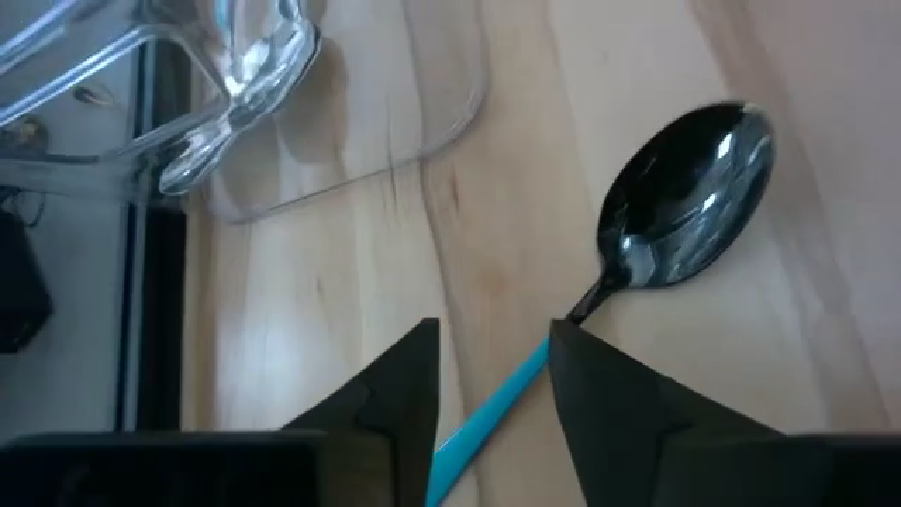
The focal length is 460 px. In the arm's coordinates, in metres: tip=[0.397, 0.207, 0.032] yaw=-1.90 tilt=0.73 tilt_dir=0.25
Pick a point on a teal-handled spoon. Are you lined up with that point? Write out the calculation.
Teal-handled spoon: pixel (676, 218)
Spot straight below the gripper: (538, 344)
Offset right in the image ≈ 0.042 m
Offset up in the image ≈ 0.030 m
Image right, in the arm's axes = (cos(yaw), sin(yaw)) = (cos(-1.90), sin(-1.90)) = (-0.323, -0.946)
Image up, in the arm's axes = (-sin(yaw), cos(yaw)) = (0.946, -0.323)
Move = offset right × image right + offset up × image up = 0.042 × (-0.323, -0.946) + 0.030 × (0.946, -0.323) = (0.015, -0.049) m
New position = tip + move = (0.397, 0.207) + (0.015, -0.049) = (0.412, 0.158) m
Distance to move = √(0.015² + (-0.049)²) = 0.051 m
Lined up (within 0.02 m)? 0.051 ≥ 0.02, so no
